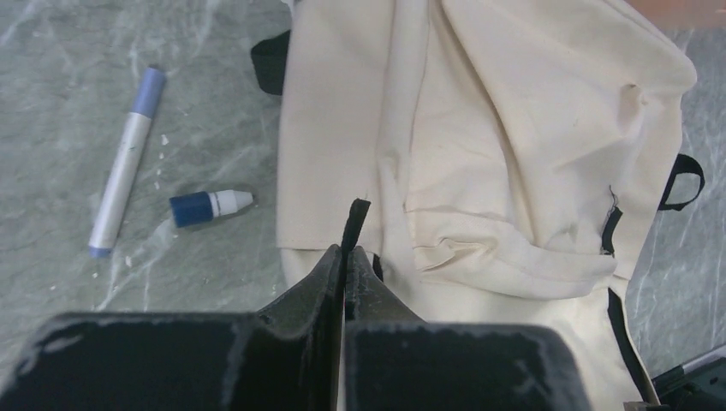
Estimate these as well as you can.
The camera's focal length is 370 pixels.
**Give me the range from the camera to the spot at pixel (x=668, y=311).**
The distance from the camera to the spot at pixel (x=668, y=311) is 16.5 inches.

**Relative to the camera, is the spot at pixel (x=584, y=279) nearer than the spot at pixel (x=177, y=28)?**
No

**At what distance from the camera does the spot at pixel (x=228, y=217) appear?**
The distance between the lens and the spot at pixel (x=228, y=217) is 10.1 inches.

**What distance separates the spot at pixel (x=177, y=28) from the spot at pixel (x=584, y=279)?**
As the crow flies, the spot at pixel (x=177, y=28) to the spot at pixel (x=584, y=279) is 13.6 inches.

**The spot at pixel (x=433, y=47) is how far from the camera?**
The z-distance from the camera to the spot at pixel (x=433, y=47) is 9.8 inches.

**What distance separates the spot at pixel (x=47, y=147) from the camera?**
In this image, the depth of the spot at pixel (x=47, y=147) is roughly 8.7 inches.

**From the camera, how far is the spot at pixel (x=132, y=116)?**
From the viewpoint of this photo, the spot at pixel (x=132, y=116) is 9.0 inches away.

